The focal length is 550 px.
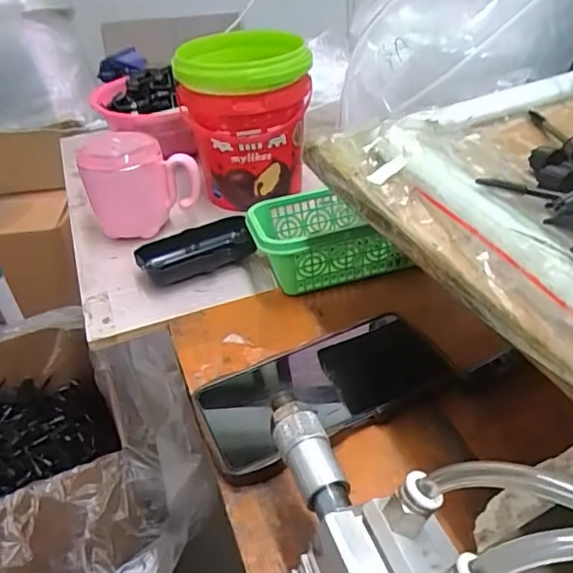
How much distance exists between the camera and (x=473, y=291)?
243 millimetres

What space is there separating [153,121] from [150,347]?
14.03 inches

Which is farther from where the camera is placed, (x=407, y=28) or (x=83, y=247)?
(x=407, y=28)

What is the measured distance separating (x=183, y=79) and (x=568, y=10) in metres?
0.346

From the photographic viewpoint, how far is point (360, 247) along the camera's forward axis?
17.46 inches

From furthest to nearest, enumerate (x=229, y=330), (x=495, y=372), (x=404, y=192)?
(x=229, y=330), (x=495, y=372), (x=404, y=192)

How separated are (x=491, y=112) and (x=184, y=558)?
702 mm

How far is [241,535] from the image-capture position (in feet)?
0.975

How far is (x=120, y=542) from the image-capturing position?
645 millimetres

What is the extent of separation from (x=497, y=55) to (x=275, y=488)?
0.372 metres

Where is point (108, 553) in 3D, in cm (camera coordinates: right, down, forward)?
(-20.3, 30.4, 62.3)

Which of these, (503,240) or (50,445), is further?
(50,445)

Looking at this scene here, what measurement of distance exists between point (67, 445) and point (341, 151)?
2.196 feet

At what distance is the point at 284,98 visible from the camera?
1.719 ft

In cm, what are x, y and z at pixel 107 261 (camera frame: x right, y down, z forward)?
(-17.3, -2.4, 52.7)

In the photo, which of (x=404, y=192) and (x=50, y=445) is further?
(x=50, y=445)

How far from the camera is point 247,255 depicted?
0.511 m

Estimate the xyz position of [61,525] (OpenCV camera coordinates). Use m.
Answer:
(-0.258, 0.274, 0.628)

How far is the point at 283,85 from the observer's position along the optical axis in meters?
0.519

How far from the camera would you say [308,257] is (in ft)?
1.425

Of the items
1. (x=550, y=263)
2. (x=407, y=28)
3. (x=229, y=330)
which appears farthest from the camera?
(x=407, y=28)

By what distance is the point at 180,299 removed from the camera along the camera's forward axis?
0.477m
